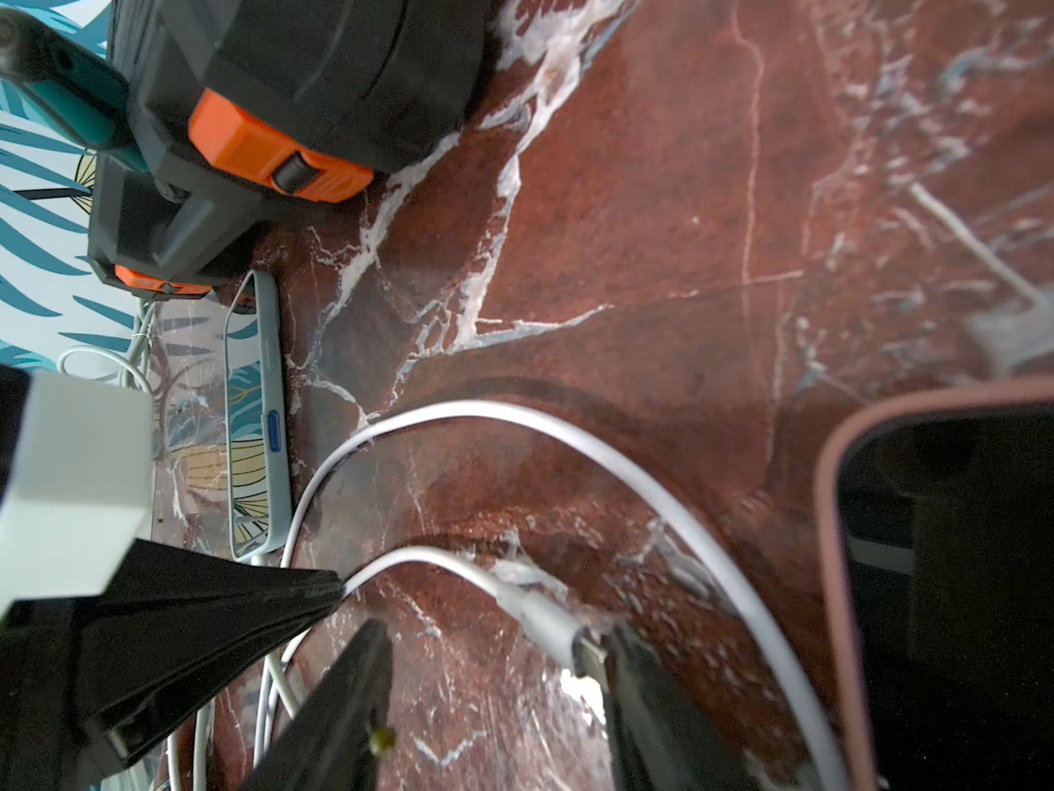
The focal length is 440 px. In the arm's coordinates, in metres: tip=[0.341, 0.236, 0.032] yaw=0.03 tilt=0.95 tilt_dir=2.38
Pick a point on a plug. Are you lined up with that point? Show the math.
Plug: at (545, 621)
Where the gripper would land if lowered vertically: (542, 624)
Gap right in the picture ≈ 0.001 m
Gap up in the picture ≈ 0.001 m
Picture right, in the arm's axes = (cos(yaw), sin(yaw)) = (cos(0.03), sin(0.03)) = (1.000, 0.030)
Picture up, in the arm's axes = (-sin(yaw), cos(yaw)) = (-0.030, 1.000)
Move = gap right * picture right + gap up * picture up = 0.001 * (1.000, 0.030) + 0.001 * (-0.030, 1.000) = (0.001, 0.001) m
Goal = tip + move = (0.341, 0.236) + (0.001, 0.001) = (0.342, 0.237) m
Distance to move = sqrt(0.001^2 + 0.001^2) = 0.001 m
Lined up (within 0.02 m)? 0.001 < 0.02, so yes
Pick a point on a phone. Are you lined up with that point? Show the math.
Phone: at (265, 410)
Where the gripper would land if lowered vertically: (542, 624)
Gap right in the picture ≈ -0.175 m
Gap up in the picture ≈ 0.060 m
Picture right, in the arm's axes = (cos(yaw), sin(yaw)) = (cos(0.03), sin(0.03)) = (1.000, 0.030)
Picture up, in the arm's axes = (-sin(yaw), cos(yaw)) = (-0.030, 1.000)
Move = gap right * picture right + gap up * picture up = -0.175 * (1.000, 0.030) + 0.060 * (-0.030, 1.000) = (-0.177, 0.055) m
Goal = tip + move = (0.341, 0.236) + (-0.177, 0.055) = (0.164, 0.291) m
Distance to move = sqrt((-0.177)^2 + 0.055^2) = 0.185 m
Lined up (within 0.02 m)? 0.185 >= 0.02, so no
